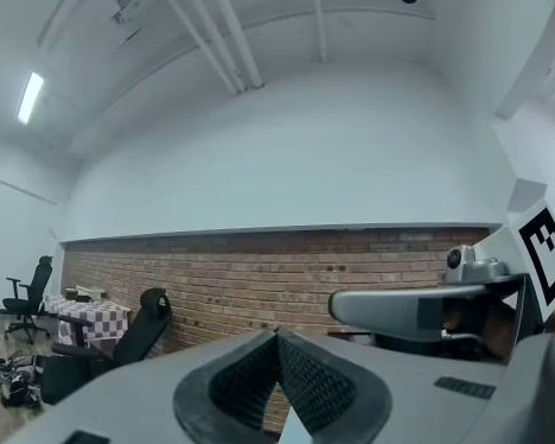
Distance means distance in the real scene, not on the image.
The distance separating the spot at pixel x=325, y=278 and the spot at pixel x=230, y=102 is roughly 168.6 centimetres.
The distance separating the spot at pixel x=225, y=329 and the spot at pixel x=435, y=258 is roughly 137.9 centimetres.
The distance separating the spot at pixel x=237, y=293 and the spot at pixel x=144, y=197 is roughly 124.3 centimetres.
